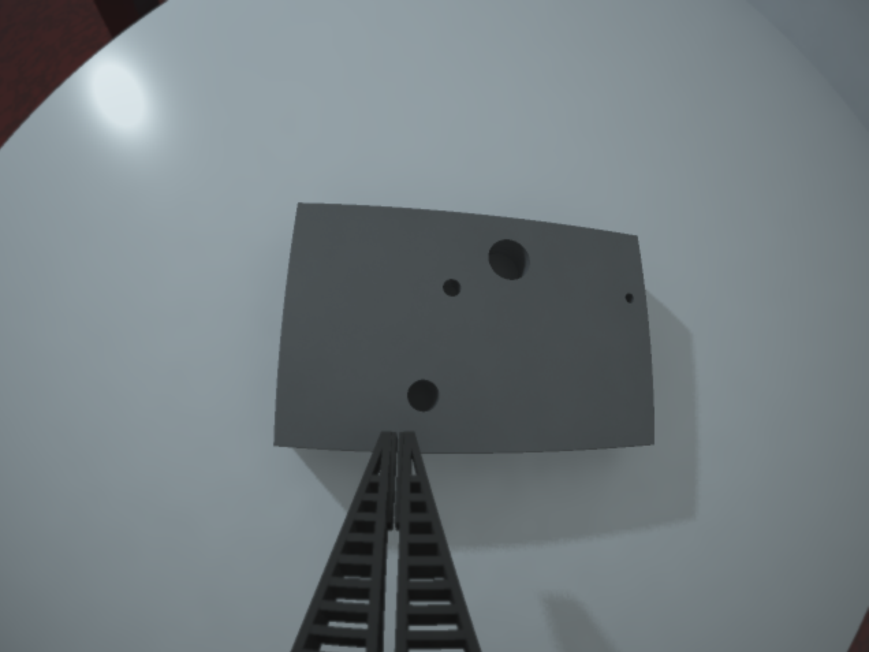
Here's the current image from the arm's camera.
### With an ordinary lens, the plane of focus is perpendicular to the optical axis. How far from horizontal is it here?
15 deg

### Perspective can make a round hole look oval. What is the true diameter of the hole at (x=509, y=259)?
1.7 cm

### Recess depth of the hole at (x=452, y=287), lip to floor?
0.8 cm

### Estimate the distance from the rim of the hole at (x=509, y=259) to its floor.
1.5 cm

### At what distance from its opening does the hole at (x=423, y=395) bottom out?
1.6 cm

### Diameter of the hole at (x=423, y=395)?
1.1 cm

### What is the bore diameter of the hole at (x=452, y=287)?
0.7 cm

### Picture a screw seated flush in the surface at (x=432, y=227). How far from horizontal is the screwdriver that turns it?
90 deg

